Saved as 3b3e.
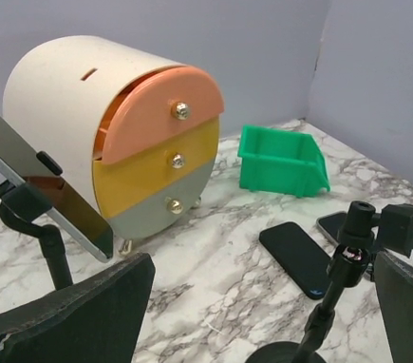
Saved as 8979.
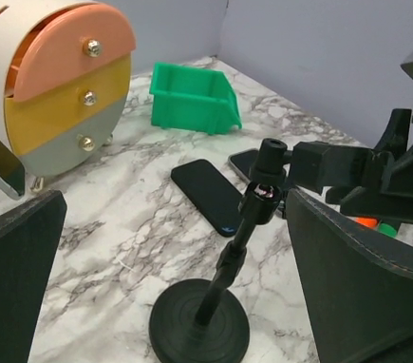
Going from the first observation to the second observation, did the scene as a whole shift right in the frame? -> no
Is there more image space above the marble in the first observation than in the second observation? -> yes
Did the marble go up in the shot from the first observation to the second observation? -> yes
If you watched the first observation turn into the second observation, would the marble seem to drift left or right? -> left
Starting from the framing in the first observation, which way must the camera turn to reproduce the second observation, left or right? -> right
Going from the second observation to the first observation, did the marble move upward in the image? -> no
